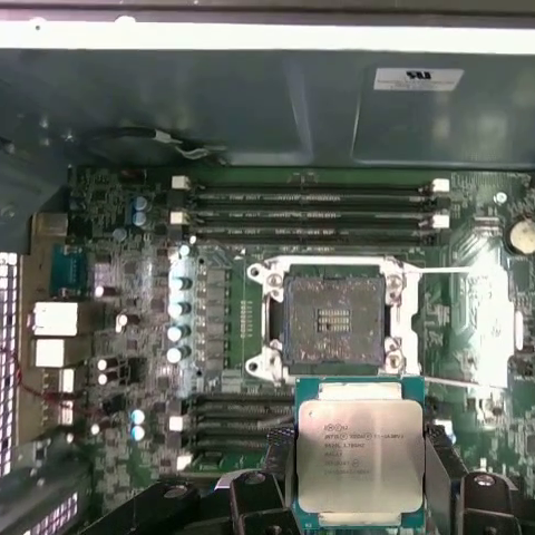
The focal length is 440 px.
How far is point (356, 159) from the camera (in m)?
0.256
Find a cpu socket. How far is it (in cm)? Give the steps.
Position in the image: (343, 318)
Opposite edges: (261, 318), (412, 320)
Apparent size = √((412 − 261)² + (320 − 318)²) = 151 px
Real size ≈ 8.7 cm
Depth = focal length × real size / apparent size = 440 × 8.7 / 151 = 25.4 cm
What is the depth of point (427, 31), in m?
0.116
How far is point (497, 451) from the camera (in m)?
0.261
